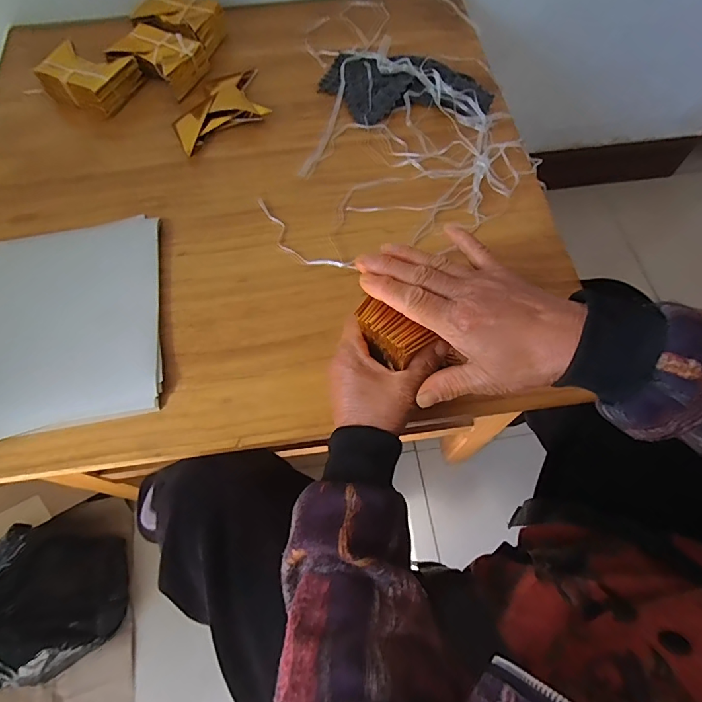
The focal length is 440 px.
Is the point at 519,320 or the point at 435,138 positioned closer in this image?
the point at 519,320

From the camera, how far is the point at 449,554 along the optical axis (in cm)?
76.6

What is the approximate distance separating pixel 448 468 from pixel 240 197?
595 millimetres

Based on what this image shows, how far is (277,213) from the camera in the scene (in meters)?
0.491

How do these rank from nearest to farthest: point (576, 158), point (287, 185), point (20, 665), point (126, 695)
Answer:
point (287, 185)
point (20, 665)
point (126, 695)
point (576, 158)

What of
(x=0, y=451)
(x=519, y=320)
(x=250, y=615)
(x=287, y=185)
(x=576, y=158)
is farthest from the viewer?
(x=576, y=158)

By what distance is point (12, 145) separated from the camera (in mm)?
546

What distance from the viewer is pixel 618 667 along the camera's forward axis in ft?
0.666

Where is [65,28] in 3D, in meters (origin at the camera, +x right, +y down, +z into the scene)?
(-0.400, -0.452, 0.619)

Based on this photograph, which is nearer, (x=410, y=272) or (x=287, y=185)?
(x=410, y=272)

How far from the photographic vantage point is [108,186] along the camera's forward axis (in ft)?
1.714

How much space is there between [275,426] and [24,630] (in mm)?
547

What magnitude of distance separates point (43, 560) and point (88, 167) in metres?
0.562

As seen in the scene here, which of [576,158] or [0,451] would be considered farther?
[576,158]

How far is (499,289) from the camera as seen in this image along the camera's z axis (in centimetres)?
29.8

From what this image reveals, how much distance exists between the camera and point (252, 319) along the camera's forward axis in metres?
0.445

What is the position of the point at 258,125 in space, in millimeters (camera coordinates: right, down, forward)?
(-114, -279, 549)

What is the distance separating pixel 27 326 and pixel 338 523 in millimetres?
365

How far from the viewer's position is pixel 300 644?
0.258 meters

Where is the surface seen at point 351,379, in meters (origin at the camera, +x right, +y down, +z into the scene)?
(0.001, 0.022, 0.341)

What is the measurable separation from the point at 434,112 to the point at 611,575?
51.0cm

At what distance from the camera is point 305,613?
0.896 ft

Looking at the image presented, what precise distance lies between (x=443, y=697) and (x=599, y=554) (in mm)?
153
